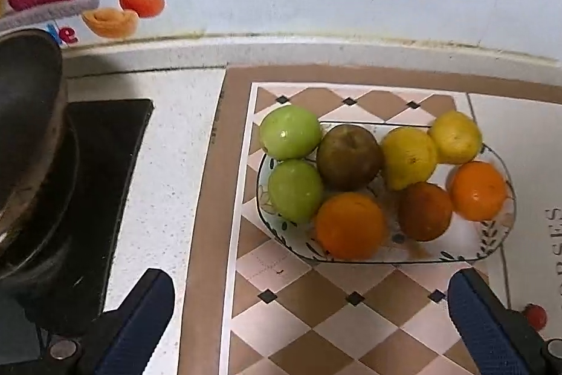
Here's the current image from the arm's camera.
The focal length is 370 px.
- Direction check: does moving the brown fruit near (x=349, y=156) to the white patterned plate near (x=482, y=241) mean going left or right in the image?
- Right.
- With respect to the picture, does the white patterned plate near (x=482, y=241) head down or up to reach the brown fruit near (x=349, y=156)?
- Up.
